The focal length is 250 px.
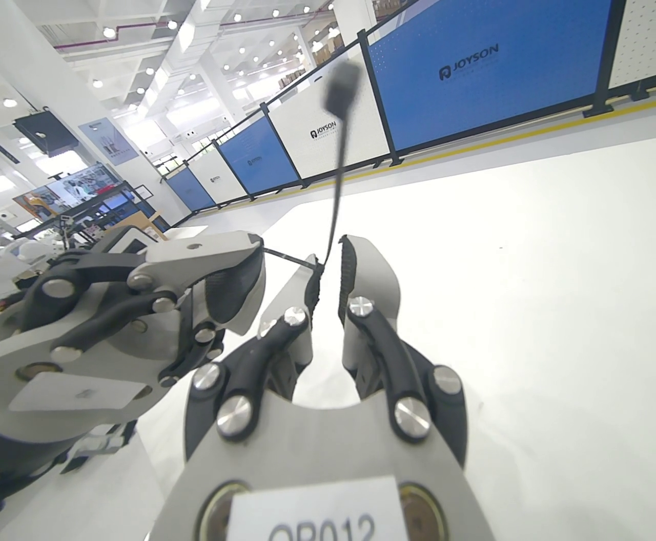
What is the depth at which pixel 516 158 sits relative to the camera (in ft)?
4.921

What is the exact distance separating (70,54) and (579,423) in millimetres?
7415

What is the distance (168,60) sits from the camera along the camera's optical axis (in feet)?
16.359

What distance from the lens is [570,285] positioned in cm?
20.5

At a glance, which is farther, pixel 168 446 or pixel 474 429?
pixel 168 446

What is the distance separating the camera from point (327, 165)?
2.755m

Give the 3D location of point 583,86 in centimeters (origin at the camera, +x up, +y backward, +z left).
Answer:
(112.2, -149.1, -163.5)

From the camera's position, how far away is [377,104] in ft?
6.862

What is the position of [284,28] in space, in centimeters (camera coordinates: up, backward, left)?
(557.6, -553.4, 114.6)

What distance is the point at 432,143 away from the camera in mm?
2122

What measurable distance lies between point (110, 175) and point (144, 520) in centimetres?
491.0

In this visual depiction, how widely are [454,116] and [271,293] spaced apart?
2.254m

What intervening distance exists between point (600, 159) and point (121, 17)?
7.091 meters

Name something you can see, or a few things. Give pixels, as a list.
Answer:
- black zip tie (340, 178)

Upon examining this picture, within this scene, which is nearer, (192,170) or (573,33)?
(573,33)

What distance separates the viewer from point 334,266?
1.237 feet

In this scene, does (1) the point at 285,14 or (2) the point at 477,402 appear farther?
(1) the point at 285,14

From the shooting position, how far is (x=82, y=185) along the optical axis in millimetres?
3586
